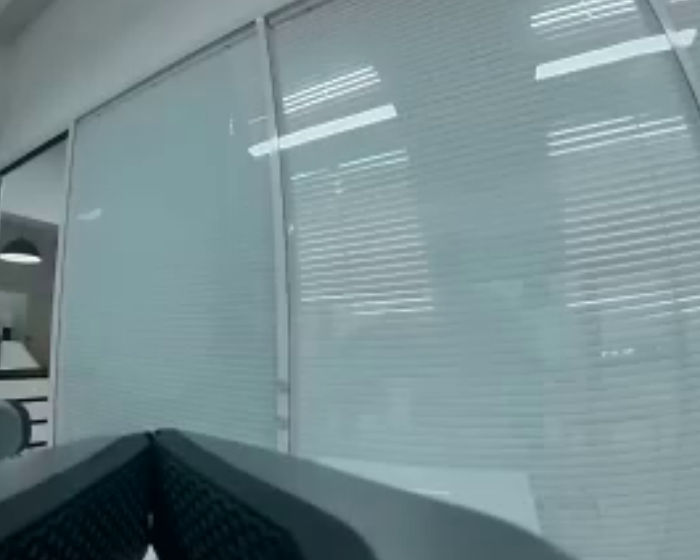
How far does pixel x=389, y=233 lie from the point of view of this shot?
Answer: roughly 112.8 centimeters
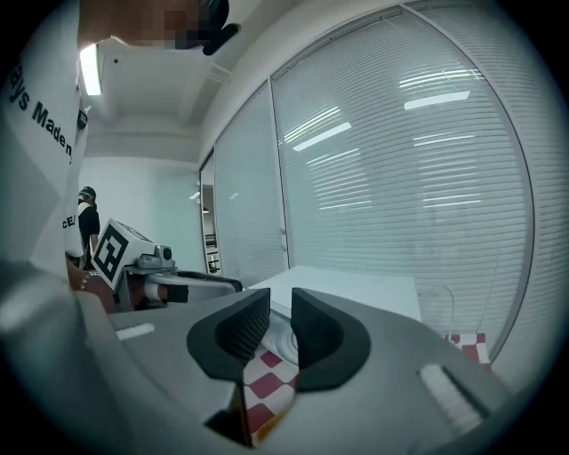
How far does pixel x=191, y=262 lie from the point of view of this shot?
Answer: roughly 220.8 centimeters
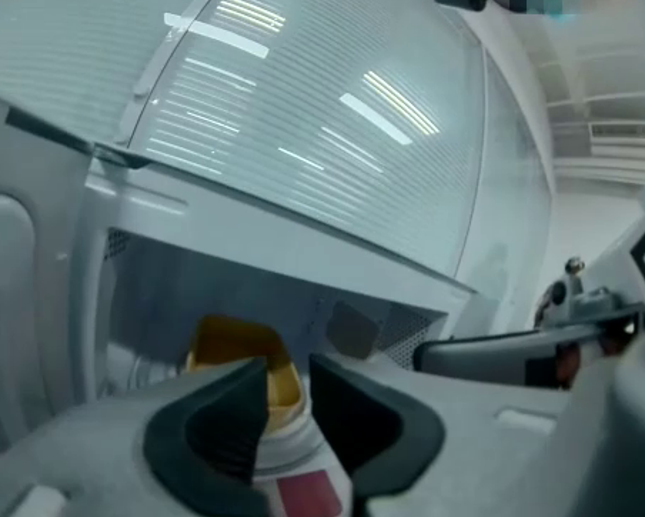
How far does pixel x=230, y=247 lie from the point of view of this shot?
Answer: roughly 9.6 centimeters
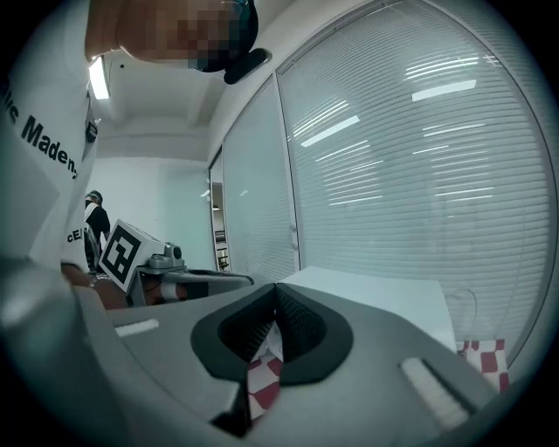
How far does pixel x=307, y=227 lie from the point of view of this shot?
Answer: roughly 63.9 centimeters
